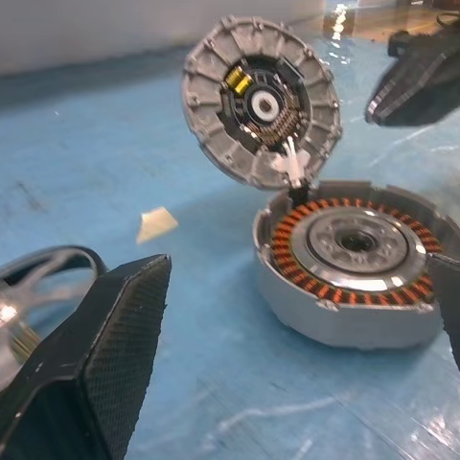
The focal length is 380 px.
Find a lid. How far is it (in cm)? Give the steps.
Pixel: (261, 103)
Opposite edges: (200, 43), (322, 166)
Apparent span = √((322 - 200)² + (166 - 43)²) = 173 px
Real span ≈ 8.5 cm
Depth = focal length · real span / apparent span = 380 · 8.5 / 173 = 18.7 cm
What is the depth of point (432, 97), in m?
0.137
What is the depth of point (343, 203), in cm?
19.6
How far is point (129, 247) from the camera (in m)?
0.224
